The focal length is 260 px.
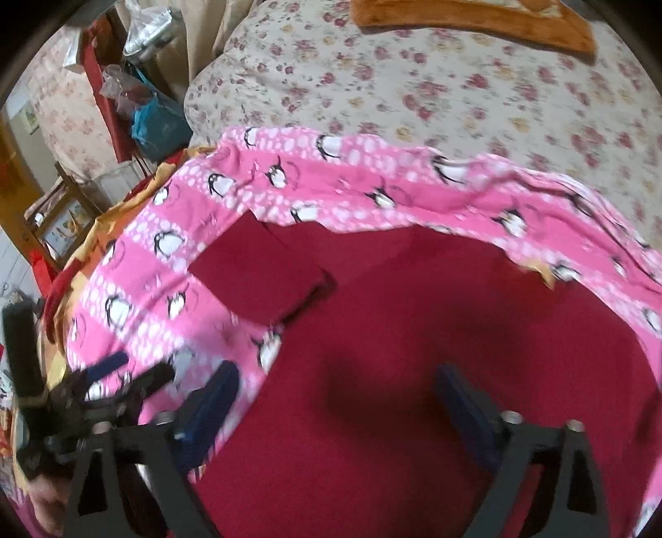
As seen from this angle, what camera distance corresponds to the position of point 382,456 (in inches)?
5.50

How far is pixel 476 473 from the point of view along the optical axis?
0.368 feet

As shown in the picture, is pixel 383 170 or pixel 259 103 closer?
pixel 383 170

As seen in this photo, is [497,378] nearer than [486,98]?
Yes

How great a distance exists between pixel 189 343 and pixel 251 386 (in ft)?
0.35

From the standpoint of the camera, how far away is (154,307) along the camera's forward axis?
310mm

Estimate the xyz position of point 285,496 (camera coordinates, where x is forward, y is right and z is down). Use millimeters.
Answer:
(135, -34, 142)

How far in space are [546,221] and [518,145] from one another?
0.358ft

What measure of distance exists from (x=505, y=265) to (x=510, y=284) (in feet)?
0.09

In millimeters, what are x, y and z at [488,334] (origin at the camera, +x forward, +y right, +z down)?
(180, 127, 34)

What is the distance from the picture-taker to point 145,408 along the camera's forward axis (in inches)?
8.37

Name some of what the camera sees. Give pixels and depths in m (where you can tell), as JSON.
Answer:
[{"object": "pink penguin-print blanket", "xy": [174, 290], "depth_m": 0.330}, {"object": "dark red long-sleeved shirt", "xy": [435, 330], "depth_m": 0.189}, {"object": "floral quilt", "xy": [456, 82]}]

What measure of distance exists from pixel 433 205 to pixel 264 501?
37.5cm

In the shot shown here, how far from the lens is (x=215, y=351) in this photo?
237mm

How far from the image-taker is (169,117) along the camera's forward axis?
58.9cm

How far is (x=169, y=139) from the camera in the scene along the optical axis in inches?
25.38

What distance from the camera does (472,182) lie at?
10.20 inches

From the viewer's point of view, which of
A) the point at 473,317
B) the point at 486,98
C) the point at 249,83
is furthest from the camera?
the point at 249,83
